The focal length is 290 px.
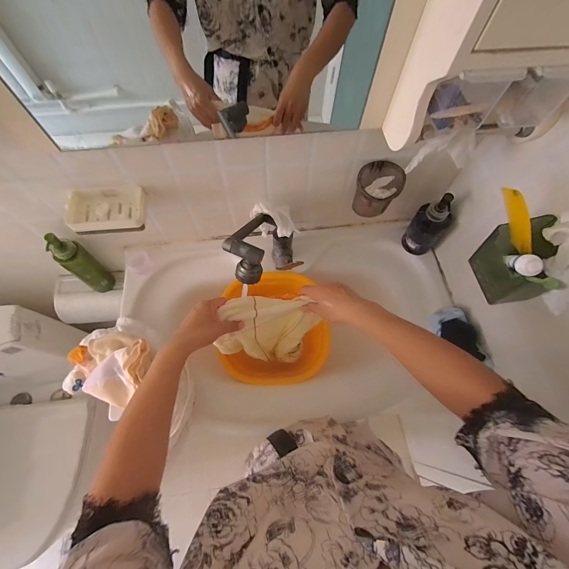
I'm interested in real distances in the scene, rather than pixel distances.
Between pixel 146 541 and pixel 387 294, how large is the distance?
2.321 ft

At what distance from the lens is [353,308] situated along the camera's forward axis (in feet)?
1.45

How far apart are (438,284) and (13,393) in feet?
4.96

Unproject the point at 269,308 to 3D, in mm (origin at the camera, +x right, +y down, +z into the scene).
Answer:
(-27, 43, 519)

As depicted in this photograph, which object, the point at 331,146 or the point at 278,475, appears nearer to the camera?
the point at 278,475

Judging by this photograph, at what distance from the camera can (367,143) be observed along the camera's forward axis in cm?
56.6

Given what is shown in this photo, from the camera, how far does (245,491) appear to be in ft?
1.21

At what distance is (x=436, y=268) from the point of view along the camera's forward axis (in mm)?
764

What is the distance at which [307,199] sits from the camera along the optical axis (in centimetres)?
68.0

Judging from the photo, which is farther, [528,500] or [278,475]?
[278,475]

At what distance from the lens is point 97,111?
78.35 inches

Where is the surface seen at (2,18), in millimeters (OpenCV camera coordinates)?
(-1446, -1362, 1473)

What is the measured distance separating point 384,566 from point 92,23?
2.62m

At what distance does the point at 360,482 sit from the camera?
32.1 centimetres

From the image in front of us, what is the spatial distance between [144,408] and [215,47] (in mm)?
960

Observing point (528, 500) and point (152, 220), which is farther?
point (152, 220)

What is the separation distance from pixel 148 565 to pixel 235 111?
0.74 metres

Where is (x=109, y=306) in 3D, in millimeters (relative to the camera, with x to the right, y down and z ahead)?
(-532, 66, 874)

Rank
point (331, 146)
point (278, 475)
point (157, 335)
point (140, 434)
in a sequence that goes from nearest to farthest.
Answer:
1. point (140, 434)
2. point (278, 475)
3. point (331, 146)
4. point (157, 335)

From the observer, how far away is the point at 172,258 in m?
0.77

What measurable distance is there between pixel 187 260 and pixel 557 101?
77.1cm

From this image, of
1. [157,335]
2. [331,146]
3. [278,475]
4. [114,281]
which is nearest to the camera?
[278,475]

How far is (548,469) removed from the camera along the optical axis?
0.795ft
